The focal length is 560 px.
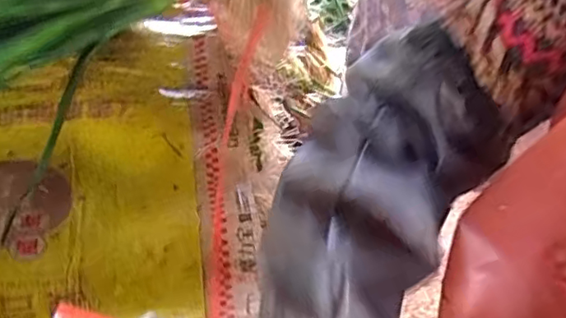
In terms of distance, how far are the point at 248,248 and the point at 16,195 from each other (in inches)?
11.01

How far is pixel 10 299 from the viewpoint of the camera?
1.737 ft

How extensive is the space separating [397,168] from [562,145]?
0.280 feet

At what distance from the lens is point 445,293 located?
362 mm

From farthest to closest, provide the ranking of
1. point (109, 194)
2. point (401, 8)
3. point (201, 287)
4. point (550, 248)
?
point (401, 8)
point (109, 194)
point (201, 287)
point (550, 248)

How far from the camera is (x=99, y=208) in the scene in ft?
2.008

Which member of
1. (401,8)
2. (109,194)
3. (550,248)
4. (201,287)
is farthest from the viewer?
(401,8)

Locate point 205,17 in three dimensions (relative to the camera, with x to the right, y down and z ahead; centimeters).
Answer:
(-11.5, -20.0, 82.6)

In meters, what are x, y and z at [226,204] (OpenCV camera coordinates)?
(-0.063, 0.050, 0.620)

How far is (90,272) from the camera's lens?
1.825 ft

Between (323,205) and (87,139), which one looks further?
(87,139)

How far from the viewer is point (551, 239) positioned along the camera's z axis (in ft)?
1.024

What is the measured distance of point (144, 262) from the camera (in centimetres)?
56.8

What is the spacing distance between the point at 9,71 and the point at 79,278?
0.279 metres

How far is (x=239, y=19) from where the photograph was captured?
71.2cm

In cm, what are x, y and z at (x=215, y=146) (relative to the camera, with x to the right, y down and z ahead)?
(-8.3, -1.5, 67.9)

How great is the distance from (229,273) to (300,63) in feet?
1.607

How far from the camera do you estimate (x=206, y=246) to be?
58.8 centimetres

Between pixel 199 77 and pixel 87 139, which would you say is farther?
pixel 199 77

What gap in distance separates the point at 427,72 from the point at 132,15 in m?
0.505

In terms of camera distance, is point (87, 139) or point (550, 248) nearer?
point (550, 248)

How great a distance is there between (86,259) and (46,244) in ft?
0.168

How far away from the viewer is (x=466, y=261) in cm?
34.9
